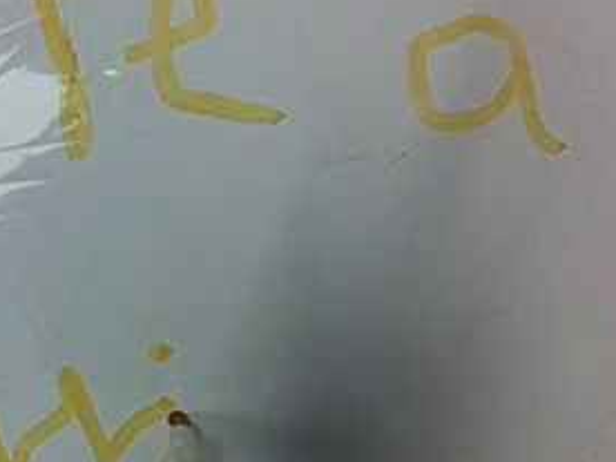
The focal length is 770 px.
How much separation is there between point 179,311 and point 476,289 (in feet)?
0.175

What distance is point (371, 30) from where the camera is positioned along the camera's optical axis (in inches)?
4.76

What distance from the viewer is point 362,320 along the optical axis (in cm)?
13.5

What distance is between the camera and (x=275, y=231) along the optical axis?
12.8 centimetres

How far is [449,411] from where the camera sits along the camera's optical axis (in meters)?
0.145

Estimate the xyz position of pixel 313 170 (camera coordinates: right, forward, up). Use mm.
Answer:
(1, 126, 10)

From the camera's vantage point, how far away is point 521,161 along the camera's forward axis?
0.433 feet

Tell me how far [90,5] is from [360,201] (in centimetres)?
5.4

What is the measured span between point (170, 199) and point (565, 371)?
0.084 m

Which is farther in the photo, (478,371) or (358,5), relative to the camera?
(478,371)

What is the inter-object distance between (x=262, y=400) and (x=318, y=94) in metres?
0.055

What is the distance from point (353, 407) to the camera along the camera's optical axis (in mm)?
140

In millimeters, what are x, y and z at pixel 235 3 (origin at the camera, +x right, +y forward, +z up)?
(-11, 116, 35)

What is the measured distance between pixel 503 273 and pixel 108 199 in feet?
0.233

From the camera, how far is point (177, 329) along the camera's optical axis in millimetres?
130

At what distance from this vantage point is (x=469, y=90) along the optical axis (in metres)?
0.127

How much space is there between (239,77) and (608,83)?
0.066m

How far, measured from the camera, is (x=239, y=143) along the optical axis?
0.402ft

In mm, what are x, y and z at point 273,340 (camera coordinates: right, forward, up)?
(-6, 133, -19)
